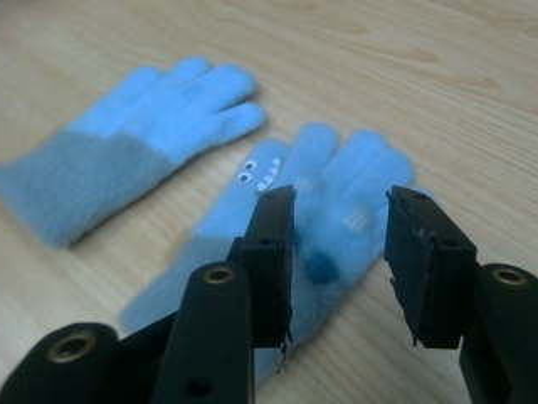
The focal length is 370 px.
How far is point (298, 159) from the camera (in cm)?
17.0
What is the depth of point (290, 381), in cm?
13.4
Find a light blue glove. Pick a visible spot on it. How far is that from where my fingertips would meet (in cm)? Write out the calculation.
Where the fingertips would meet: at (334, 223), depth ~ 11.2 cm
Light blue glove: at (170, 113), depth ~ 18.7 cm
Ahead = object depth - fingertip depth = 18.7 - 11.2 = 7.5 cm
Right of the fingertips ~ -7.8 cm
Down from the fingertips ~ -5.2 cm
Distance = sqrt(ahead**2 + right**2 + down**2) = sqrt(7.5**2 + (-7.8)**2 + (-5.2)**2) = 12.0 cm
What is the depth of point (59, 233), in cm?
15.1
